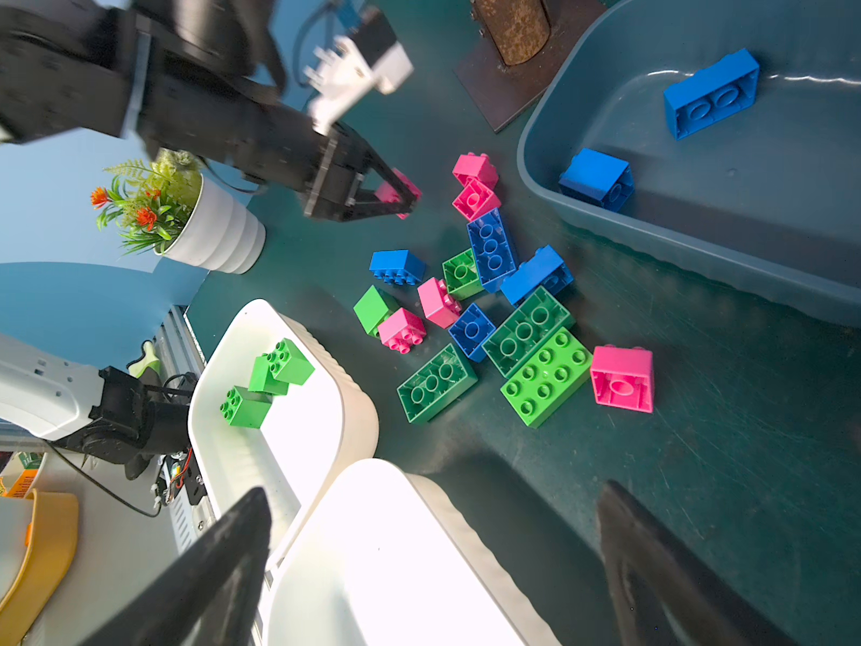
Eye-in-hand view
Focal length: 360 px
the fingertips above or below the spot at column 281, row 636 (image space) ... above
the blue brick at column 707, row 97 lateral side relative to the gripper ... right
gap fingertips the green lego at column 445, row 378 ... 20 centimeters
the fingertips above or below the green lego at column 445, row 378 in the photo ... below
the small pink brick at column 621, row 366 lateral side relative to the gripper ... right
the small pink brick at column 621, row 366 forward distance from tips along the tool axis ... 11 centimeters
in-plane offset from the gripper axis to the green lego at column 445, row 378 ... right by 2 centimeters / down by 10 centimeters
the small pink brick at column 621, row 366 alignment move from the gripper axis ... right by 12 centimeters / down by 4 centimeters
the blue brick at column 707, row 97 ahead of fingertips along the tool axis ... 22 centimeters
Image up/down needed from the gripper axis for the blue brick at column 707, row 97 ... up
